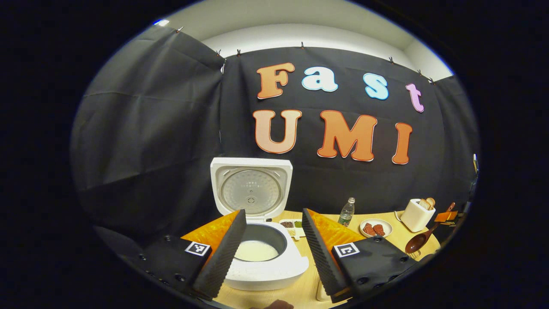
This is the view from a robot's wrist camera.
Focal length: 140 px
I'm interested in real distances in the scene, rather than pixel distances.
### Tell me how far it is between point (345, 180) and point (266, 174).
56.0 cm

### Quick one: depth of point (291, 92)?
79.8 cm

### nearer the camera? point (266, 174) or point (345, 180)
point (266, 174)

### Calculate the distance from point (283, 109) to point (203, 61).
75.1 cm

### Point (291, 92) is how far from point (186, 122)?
69.1 cm

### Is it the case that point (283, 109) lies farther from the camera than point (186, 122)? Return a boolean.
true

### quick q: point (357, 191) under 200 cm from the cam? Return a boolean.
true

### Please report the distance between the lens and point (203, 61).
67.9 cm

